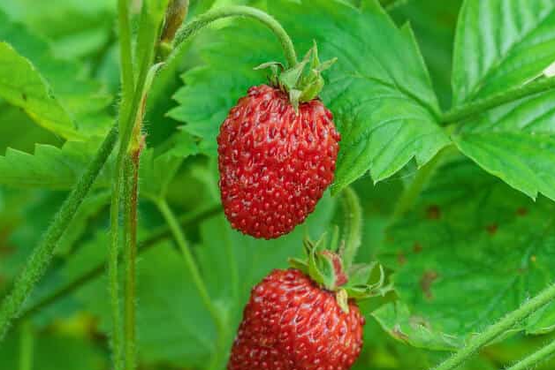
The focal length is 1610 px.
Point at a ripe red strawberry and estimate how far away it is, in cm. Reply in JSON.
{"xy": [274, 161], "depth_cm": 18.5}
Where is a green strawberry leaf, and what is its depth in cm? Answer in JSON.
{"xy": [498, 258], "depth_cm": 21.9}
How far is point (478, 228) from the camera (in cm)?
22.3
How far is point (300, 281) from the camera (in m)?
0.200
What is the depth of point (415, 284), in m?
0.216
